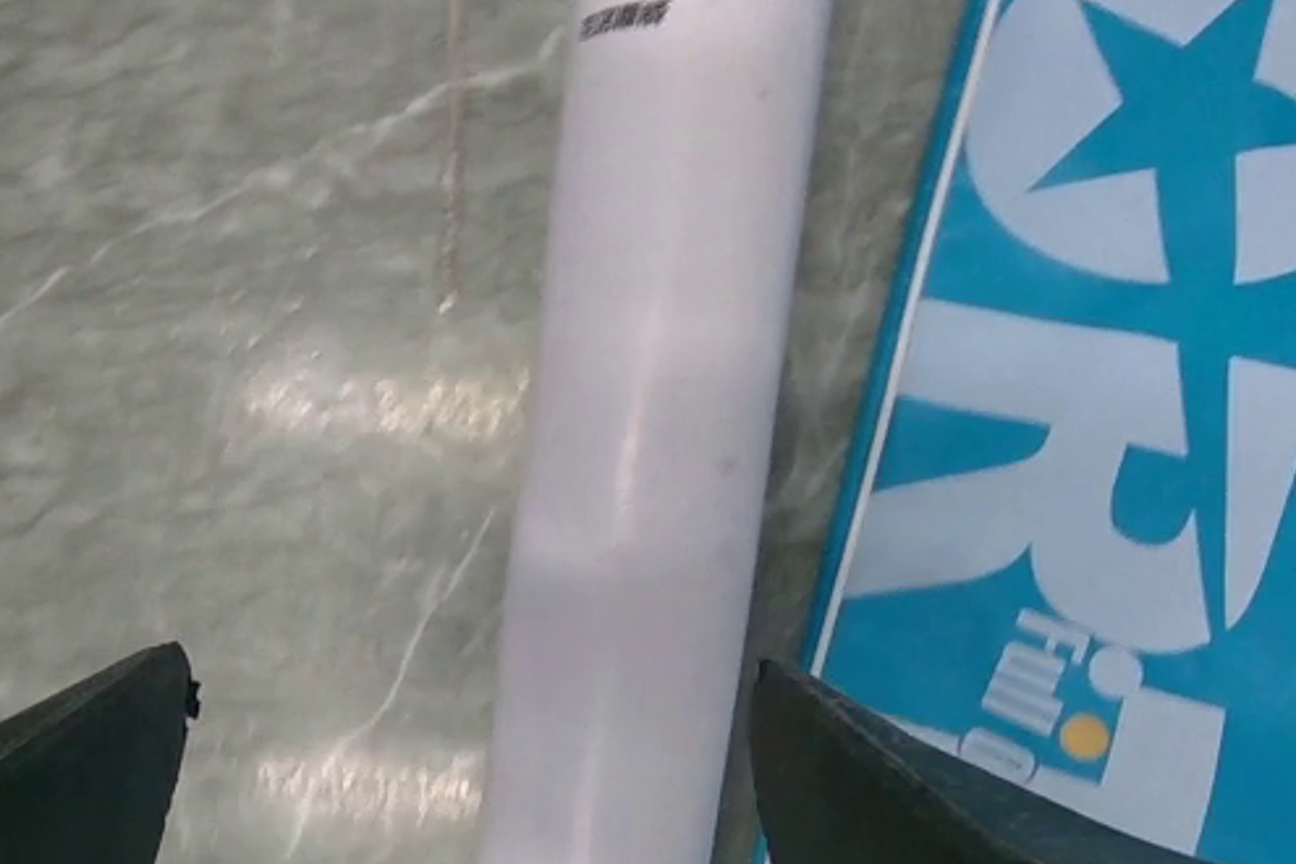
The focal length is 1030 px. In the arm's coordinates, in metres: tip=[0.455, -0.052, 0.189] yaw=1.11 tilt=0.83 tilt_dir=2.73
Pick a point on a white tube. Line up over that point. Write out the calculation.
White tube: pixel (700, 22)
Where the gripper would land: (511, 595)
Gap right in the picture ≈ 0.043 m
Gap up in the picture ≈ 0.135 m
Picture right, in the arm's axes = (cos(yaw), sin(yaw)) = (cos(1.11), sin(1.11)) = (0.445, 0.896)
Picture up, in the arm's axes = (-sin(yaw), cos(yaw)) = (-0.896, 0.445)
Move = gap right * picture right + gap up * picture up = 0.043 * (0.445, 0.896) + 0.135 * (-0.896, 0.445) = (-0.102, 0.099) m
Goal = tip + move = (0.455, -0.052) + (-0.102, 0.099) = (0.353, 0.047) m
Length of the move = sqrt((-0.102)^2 + 0.099^2) = 0.142 m
Lined up to begin with (within 0.02 m)? 0.142 >= 0.02, so no
